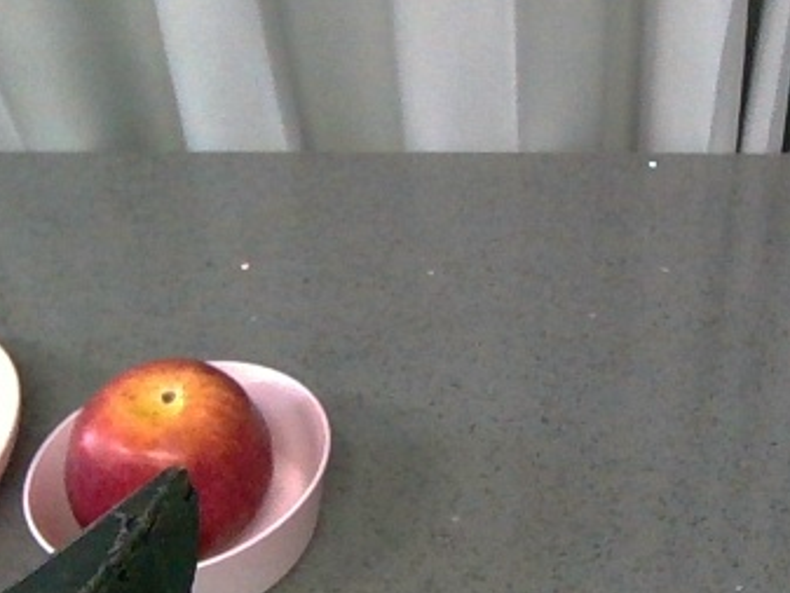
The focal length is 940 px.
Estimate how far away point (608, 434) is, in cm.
45.7
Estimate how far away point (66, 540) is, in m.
0.369
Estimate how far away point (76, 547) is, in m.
0.084
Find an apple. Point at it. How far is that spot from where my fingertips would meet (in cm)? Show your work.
Where the fingertips would meet: pixel (580, 495), depth ≈ 10.0 cm
Apple: pixel (169, 413), depth ≈ 35.1 cm
Ahead = object depth − fingertip depth = 35.1 − 10.0 = 25.1 cm
Right of the fingertips ≈ -13.5 cm
Down from the fingertips ≈ 2.6 cm
Straight-line distance = √(ahead² + right² + down²) = √(25.1² + (-13.5)² + 2.6²) = 28.6 cm
